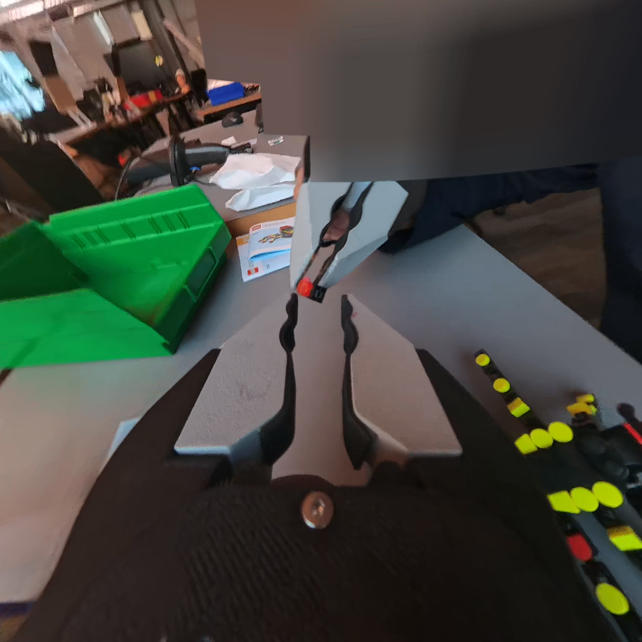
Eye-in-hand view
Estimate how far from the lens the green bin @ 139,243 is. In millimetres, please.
405 millimetres

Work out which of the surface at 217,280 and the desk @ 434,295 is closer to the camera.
the desk @ 434,295

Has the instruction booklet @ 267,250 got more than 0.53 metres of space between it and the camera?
nope

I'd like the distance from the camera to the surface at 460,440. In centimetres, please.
6.6 centimetres

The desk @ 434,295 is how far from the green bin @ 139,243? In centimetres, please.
42.0 centimetres

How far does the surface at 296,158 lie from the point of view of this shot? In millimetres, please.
470 millimetres

